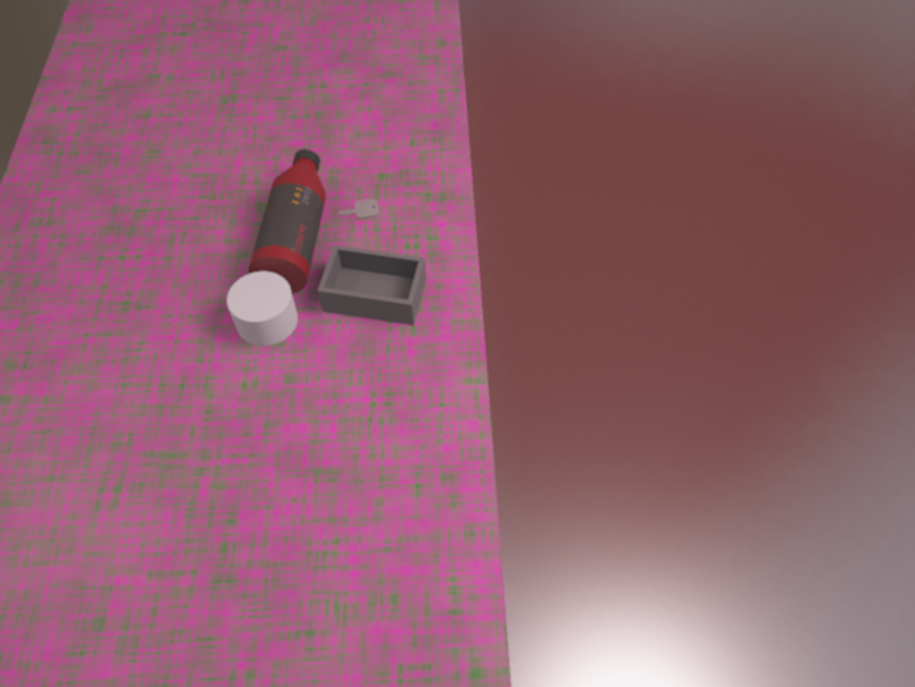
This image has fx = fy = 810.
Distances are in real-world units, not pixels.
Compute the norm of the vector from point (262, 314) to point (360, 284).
Around 11.7 centimeters
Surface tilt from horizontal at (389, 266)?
Around 90 degrees
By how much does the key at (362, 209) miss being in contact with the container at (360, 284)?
Around 7.2 centimeters
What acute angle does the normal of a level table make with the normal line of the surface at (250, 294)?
Around 0 degrees
